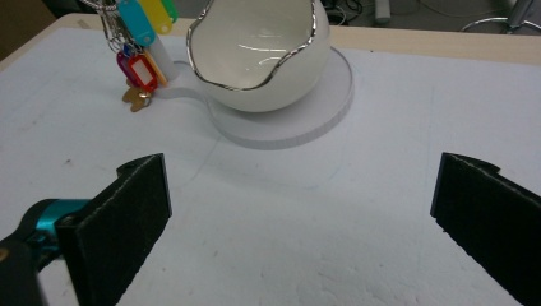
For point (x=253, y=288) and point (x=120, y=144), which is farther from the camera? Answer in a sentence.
Looking at point (x=253, y=288) and point (x=120, y=144), the one further back is point (x=120, y=144).

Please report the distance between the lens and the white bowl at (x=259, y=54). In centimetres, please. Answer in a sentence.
The white bowl at (x=259, y=54) sits 30.3 cm from the camera.

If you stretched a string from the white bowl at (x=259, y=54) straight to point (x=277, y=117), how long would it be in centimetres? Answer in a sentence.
The distance of the white bowl at (x=259, y=54) from point (x=277, y=117) is about 7.8 cm.

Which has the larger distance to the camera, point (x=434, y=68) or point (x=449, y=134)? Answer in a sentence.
Comparing point (x=449, y=134) and point (x=434, y=68), the more distant object is point (x=434, y=68).

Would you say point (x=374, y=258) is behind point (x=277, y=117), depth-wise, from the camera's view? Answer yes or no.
No.

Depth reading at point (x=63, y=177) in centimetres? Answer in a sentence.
By my estimate, point (x=63, y=177) is 30.5 cm from the camera.

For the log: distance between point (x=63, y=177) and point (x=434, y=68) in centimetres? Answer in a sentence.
Taking depth into account, point (x=63, y=177) and point (x=434, y=68) are 42.6 cm apart.

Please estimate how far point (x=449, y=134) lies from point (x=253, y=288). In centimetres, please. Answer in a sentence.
Point (x=253, y=288) lies at a distance from point (x=449, y=134) of about 21.7 cm.

